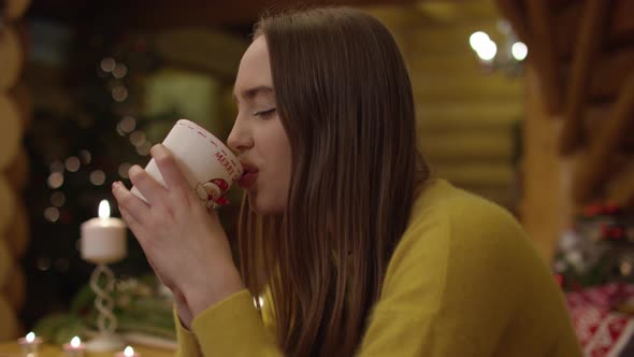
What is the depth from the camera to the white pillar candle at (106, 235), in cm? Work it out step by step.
Edge pixels: (103, 199), (103, 264)
True size across the line of sight ≈ 15.1 cm
Apparent size = 264 - 199 = 65 px
Focal length ≈ 710 px
Distance = focal length × true size / apparent size = 710 × 15.1 / 65 = 164.9 cm
